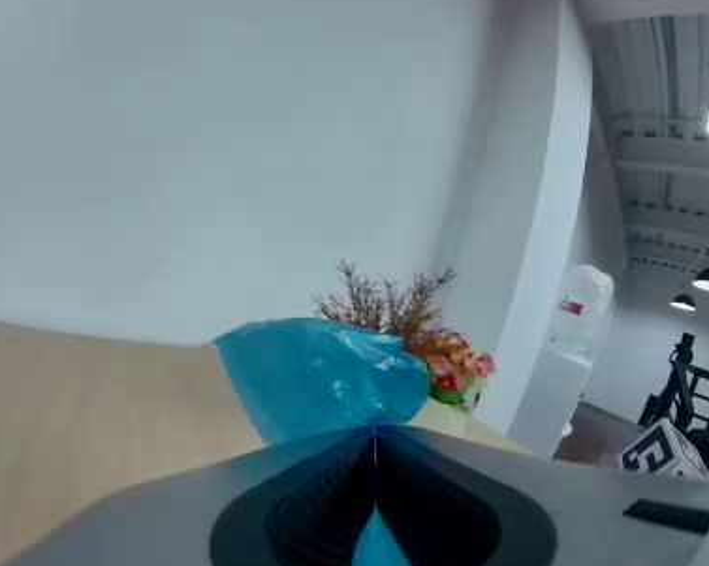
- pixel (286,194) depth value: 65.8 centimeters.
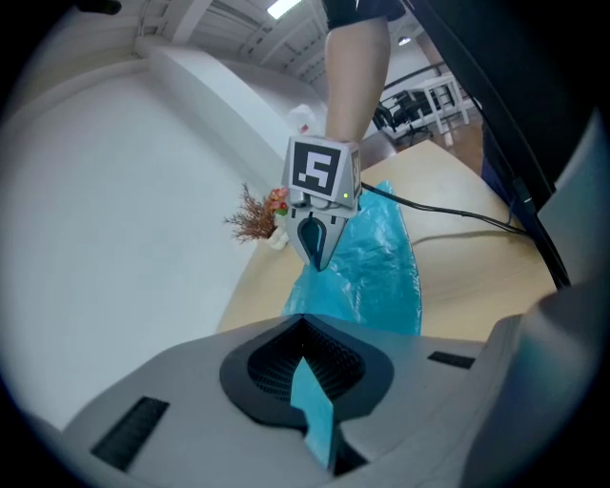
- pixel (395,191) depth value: 37.5 centimeters.
